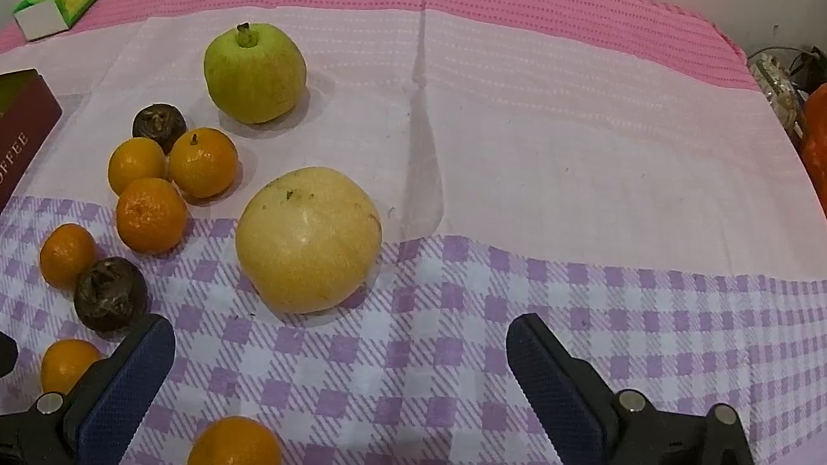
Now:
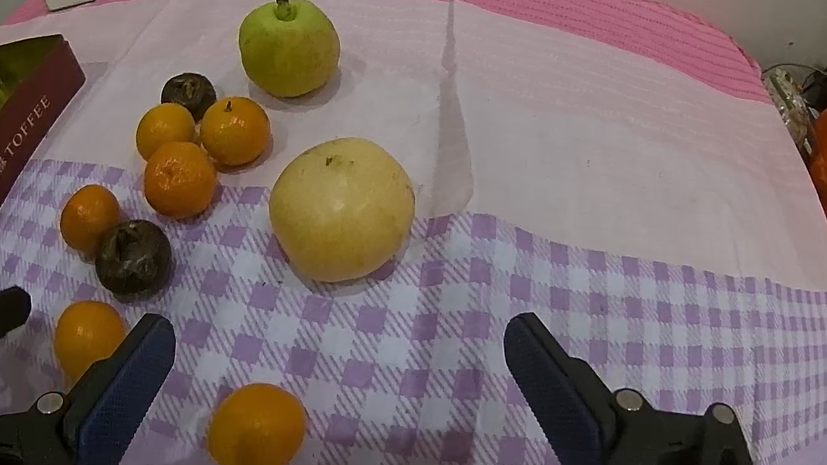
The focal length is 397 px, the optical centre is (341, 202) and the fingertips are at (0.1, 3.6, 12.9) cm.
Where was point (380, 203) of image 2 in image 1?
[341, 235]
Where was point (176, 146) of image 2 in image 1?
[145, 183]
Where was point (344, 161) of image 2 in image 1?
[304, 195]
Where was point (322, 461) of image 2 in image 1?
out of view
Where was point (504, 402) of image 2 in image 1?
[480, 428]
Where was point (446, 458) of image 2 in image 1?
out of view
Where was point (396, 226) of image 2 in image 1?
[359, 258]
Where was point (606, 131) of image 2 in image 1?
[587, 134]
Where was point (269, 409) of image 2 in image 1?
[242, 444]
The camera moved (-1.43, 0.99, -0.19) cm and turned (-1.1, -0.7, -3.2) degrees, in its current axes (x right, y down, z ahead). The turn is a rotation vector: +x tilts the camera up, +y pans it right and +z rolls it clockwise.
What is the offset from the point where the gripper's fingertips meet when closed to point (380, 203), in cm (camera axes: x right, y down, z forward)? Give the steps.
In image 1: (341, 235)
Lens distortion: small
Without the rotation = (341, 235) rotated by (1.1, 0.7, 3.2) degrees = (344, 227)
Shift in x = 344 - 380 = -36 px
Pixels from centre = 344 - 341 = 3 px
Depth = (focal length * move right - pixels from centre * move ahead) / shift = (397 * (-1.43) - 3 * (-0.19)) / (-36) = (-567.71 - (-0.57)) / (-36) = -567.14 / (-36) = 15.8 cm
Right of the camera = (x - centre x) * depth / focal length = (380 - 341) * 15.8 / 397 = 1.6 cm
Down from the camera = (y - centre y) * depth / focal length = (203 - 202) * 15.8 / 397 = 0.0 cm
Offset = (right, down, depth) - fingertips = (1.6, 0.0, 15.8) - (0.1, 3.6, 12.9) = (1.5, -3.6, 2.9) cm
Between the fingers? no
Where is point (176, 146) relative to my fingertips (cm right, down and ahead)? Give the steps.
In image 1: (145, 183)
Lens distortion: too large to triangulate
Depth ~ 19.5 cm
Right of the camera ~ -8.7 cm
Down from the camera ~ -2.9 cm
Offset = (right, down, depth) - fingertips = (-8.7, -2.9, 19.5) - (0.1, 3.6, 12.9) = (-8.8, -6.5, 6.6) cm
Between the fingers? no
